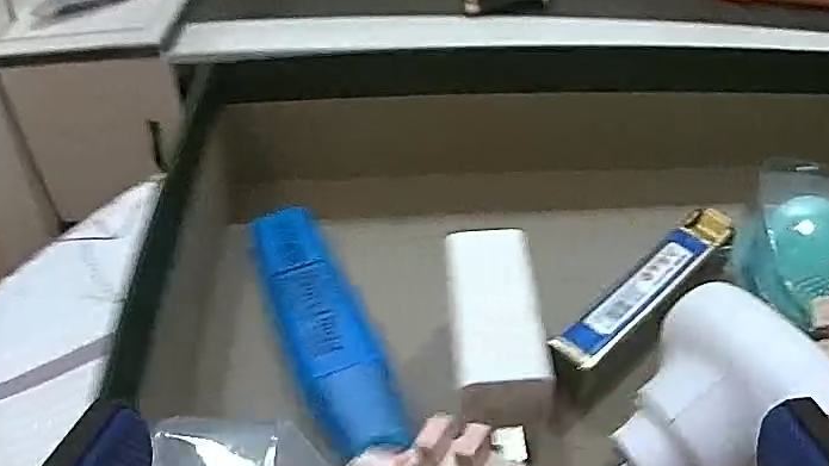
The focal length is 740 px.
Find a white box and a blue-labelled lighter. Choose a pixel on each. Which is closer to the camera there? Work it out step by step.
White box: pixel (495, 315), depth ≈ 18.2 cm
Blue-labelled lighter: pixel (637, 302), depth ≈ 20.8 cm
Compare the depths: 18.2 < 20.8
Closer to the camera: white box
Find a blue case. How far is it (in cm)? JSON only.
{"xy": [322, 324], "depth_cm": 21.0}
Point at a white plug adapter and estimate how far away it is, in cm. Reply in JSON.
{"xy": [717, 384], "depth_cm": 16.2}
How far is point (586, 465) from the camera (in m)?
0.192
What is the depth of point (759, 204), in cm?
22.7
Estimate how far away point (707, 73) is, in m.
0.255
